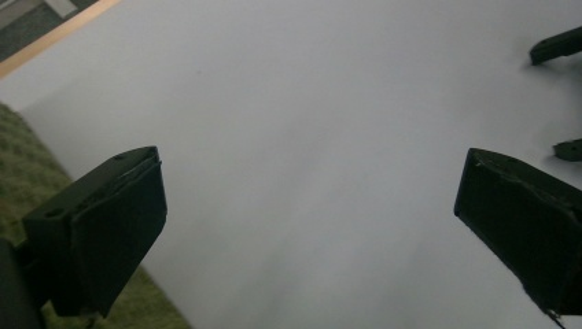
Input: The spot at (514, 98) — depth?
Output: 0.262 meters
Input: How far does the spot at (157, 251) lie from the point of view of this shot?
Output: 0.215 meters
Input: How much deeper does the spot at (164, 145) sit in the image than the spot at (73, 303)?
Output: 0.186 meters
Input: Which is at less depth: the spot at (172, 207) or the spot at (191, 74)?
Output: The spot at (172, 207)
